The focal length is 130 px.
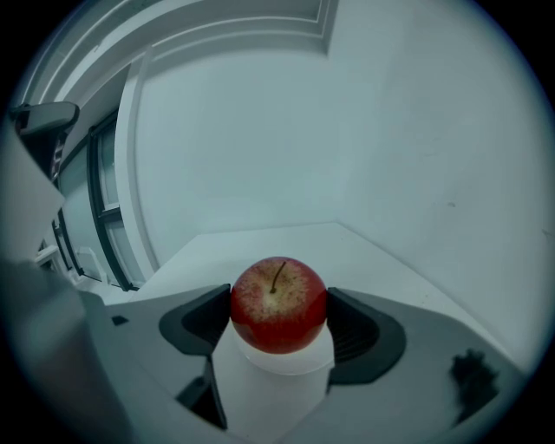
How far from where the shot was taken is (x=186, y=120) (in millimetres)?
370

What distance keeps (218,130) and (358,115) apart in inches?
19.73

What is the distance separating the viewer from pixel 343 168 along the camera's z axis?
18.31 inches

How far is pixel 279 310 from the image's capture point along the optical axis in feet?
0.200

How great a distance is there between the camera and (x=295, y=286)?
0.229ft

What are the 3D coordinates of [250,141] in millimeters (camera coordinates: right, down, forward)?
(-103, -290, 424)

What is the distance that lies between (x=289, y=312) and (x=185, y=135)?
61.9 centimetres

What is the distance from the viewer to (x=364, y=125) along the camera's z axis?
0.322 meters

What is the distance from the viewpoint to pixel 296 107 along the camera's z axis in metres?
0.403

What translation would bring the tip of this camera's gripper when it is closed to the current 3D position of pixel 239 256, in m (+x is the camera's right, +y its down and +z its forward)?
(-0.094, 0.036, 0.220)

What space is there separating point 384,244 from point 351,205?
0.622 ft

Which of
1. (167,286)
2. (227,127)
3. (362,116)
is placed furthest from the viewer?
(227,127)

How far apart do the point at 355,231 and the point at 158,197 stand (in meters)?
0.800

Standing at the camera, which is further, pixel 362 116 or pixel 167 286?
pixel 362 116

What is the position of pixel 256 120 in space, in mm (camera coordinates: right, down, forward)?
(-83, -374, 405)

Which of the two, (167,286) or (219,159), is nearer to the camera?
(167,286)

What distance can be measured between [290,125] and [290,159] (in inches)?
5.32

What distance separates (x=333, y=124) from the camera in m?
0.428

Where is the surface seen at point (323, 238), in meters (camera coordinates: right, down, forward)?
(0.138, 0.052, 0.394)

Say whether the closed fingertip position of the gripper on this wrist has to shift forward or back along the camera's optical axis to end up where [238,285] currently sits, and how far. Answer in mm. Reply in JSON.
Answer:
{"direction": "back", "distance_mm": 30}

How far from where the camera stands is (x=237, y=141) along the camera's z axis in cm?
41.9

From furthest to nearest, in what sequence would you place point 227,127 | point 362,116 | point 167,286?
point 227,127 > point 362,116 > point 167,286

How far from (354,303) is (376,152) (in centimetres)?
42.9

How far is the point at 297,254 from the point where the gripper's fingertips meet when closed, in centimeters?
22.8

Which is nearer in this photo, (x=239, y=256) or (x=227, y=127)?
(x=239, y=256)

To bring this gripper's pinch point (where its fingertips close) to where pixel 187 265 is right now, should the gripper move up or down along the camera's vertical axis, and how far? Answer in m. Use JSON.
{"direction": "down", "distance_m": 0.057}

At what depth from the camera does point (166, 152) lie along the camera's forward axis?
39.1 cm
